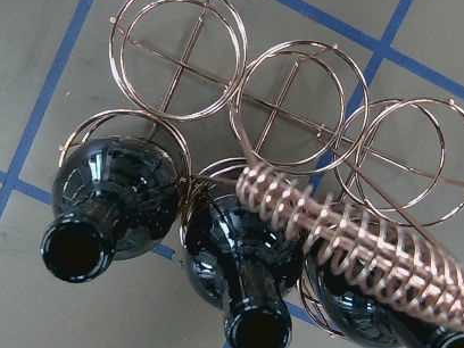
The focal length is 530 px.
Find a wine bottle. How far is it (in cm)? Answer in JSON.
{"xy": [115, 192], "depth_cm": 25.3}
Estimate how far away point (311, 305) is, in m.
0.480
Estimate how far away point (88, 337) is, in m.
0.478
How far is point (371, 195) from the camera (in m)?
0.464
